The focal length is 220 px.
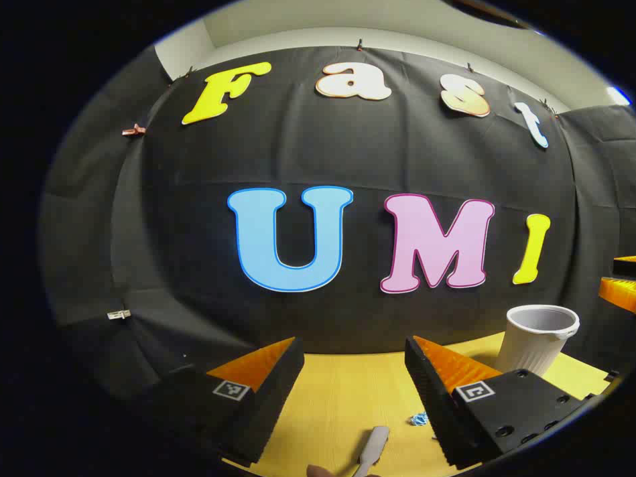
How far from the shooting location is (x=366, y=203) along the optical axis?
1.979ft

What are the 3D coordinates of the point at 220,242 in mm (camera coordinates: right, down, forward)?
(-317, 14, 645)

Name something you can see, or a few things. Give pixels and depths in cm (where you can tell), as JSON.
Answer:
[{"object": "white ribbed garbage bin", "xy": [541, 336]}, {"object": "yellow desktop", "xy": [343, 400], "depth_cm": 42.6}, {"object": "pale handle", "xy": [371, 451]}]

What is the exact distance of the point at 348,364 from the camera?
618 millimetres

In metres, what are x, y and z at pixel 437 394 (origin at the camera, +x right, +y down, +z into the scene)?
(0.049, 0.082, 0.060)

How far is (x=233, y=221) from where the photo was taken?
2.083ft

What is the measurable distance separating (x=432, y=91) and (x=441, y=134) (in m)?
0.27

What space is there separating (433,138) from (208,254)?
87.3cm

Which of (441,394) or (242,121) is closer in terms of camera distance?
(441,394)

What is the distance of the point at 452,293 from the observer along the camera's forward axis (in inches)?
23.46

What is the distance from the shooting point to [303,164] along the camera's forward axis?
61.2 cm

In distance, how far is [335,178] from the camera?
60.4 cm

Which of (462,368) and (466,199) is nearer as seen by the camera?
(462,368)

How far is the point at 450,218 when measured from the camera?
0.58 meters

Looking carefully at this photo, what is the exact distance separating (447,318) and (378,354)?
29.5 centimetres

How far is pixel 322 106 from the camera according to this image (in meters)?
0.62

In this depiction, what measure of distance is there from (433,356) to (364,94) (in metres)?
0.85
